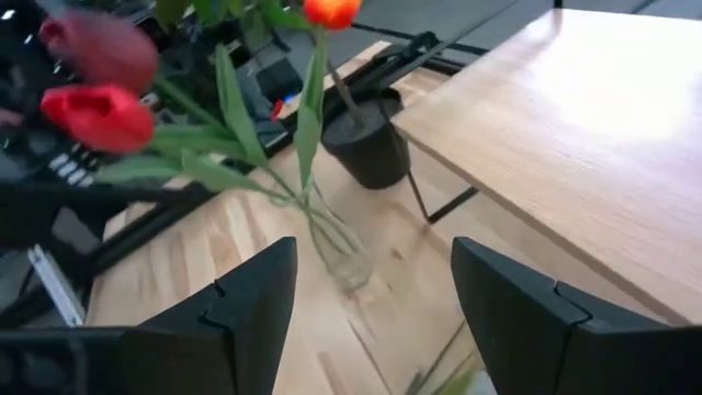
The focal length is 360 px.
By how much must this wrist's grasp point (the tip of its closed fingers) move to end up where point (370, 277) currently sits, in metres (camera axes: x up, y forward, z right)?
(-0.072, 0.289, 0.013)

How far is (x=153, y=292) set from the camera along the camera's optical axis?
0.547 metres

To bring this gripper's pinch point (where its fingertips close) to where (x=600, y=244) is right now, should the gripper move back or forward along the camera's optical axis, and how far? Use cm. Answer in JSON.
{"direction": "forward", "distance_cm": 6.2}

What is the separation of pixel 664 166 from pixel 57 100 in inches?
11.76

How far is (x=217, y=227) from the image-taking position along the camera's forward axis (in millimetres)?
596

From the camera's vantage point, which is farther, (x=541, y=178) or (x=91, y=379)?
(x=541, y=178)

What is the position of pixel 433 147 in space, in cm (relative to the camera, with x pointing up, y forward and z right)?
(3.6, 27.4, 6.4)

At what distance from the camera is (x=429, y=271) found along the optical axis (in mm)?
373

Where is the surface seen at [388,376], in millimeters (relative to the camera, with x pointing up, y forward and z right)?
(-161, 315, 35)

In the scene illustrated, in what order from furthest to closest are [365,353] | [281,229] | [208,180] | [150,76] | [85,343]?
[281,229], [365,353], [208,180], [150,76], [85,343]

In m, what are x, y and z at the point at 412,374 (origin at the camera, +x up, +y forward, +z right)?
(-0.155, 0.308, 0.055)

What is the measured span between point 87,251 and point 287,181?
39.5cm

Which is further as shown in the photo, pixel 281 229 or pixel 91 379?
pixel 281 229

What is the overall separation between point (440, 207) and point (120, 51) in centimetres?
34.4

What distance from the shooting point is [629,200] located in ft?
0.590

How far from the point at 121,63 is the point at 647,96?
304 mm

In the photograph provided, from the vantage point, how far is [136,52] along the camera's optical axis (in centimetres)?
18.3

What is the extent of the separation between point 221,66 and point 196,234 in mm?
444

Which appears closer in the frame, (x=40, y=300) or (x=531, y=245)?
(x=531, y=245)

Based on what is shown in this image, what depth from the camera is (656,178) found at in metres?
0.182

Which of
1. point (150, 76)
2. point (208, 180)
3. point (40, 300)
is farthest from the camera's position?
point (40, 300)

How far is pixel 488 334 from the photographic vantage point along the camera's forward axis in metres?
0.086

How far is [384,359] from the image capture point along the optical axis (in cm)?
32.8

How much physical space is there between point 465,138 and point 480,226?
15.1cm

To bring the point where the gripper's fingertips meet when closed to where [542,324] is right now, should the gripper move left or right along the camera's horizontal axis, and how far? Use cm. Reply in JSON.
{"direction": "right", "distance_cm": 2.5}

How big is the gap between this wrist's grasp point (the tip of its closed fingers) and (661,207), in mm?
154

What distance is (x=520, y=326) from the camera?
7.3 centimetres
